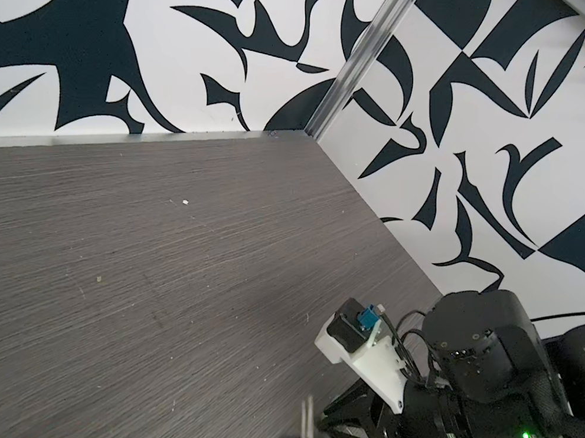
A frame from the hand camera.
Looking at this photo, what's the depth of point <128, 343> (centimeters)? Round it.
36cm
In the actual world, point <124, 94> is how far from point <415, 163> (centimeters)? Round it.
54cm
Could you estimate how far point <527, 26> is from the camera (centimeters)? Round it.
64cm
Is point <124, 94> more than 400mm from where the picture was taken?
Yep
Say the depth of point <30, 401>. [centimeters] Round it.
30cm
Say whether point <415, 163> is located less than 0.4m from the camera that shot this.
Nope
